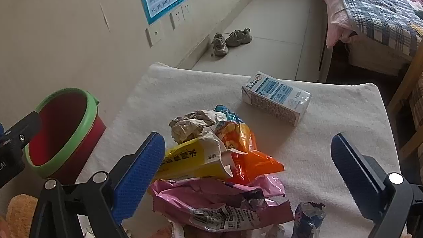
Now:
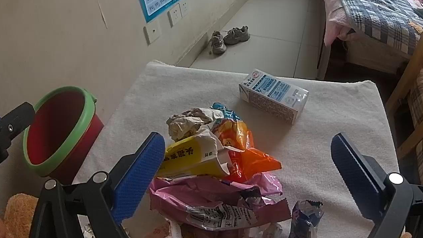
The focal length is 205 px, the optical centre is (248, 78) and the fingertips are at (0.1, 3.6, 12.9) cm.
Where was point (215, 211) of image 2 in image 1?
[218, 213]
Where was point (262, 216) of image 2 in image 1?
[265, 217]
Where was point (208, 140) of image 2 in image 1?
[211, 142]
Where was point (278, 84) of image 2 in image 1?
[280, 87]
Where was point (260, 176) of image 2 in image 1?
[263, 178]
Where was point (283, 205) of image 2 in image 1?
[285, 206]
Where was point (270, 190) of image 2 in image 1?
[273, 192]
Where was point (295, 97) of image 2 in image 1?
[298, 100]
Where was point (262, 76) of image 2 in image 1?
[264, 78]
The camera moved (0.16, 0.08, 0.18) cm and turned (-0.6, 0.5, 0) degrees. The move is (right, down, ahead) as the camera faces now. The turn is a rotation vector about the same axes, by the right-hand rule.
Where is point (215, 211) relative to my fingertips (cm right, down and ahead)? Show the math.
Same point in image 1: (218, 213)
Lens distortion: too large to triangulate
Depth ≈ 17.9 cm
Right of the camera ≈ -3.5 cm
Down from the camera ≈ 13.9 cm
Offset = (right, down, depth) − fingertips = (-3.5, 13.9, 17.9) − (0.1, 3.6, 12.9) = (-3.6, 10.3, 5.0) cm
Between the fingers? no
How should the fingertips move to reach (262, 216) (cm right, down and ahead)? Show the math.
Same point in image 1: (265, 217)
Lens distortion: too large to triangulate
Depth ≈ 16.8 cm
Right of the camera ≈ 1.4 cm
Down from the camera ≈ 13.6 cm
Offset = (right, down, depth) − fingertips = (1.4, 13.6, 16.8) − (0.1, 3.6, 12.9) = (1.3, 10.0, 3.9) cm
Between the fingers? no
